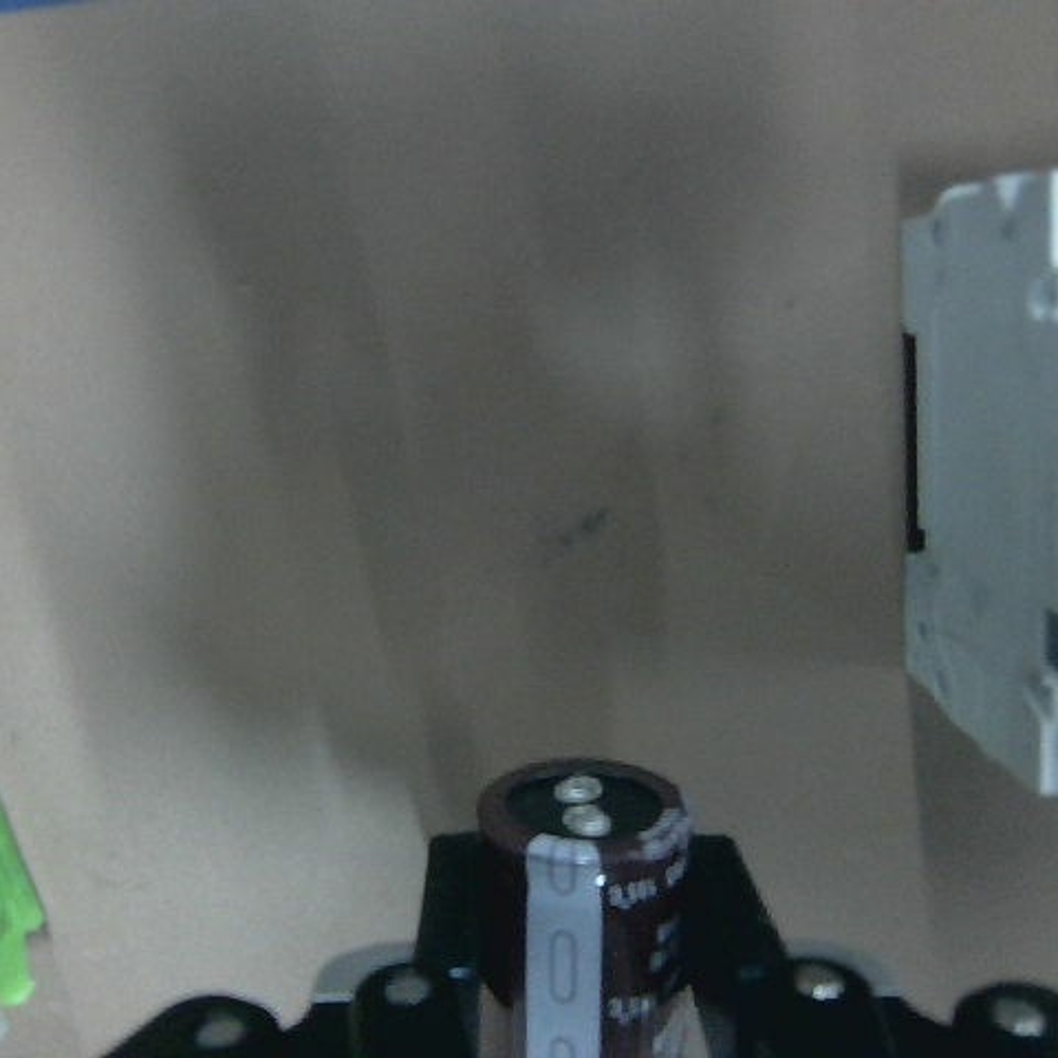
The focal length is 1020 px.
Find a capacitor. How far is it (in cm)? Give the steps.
Location: (585, 858)
Edges: (481, 908), (682, 908)
Apparent size = 682 − 481 = 201 px
Real size ≈ 2.6 cm
Depth = focal length × real size / apparent size = 1020 × 2.6 / 201 = 13.2 cm
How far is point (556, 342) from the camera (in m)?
0.156
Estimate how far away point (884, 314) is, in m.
0.157
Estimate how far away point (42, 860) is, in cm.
16.9
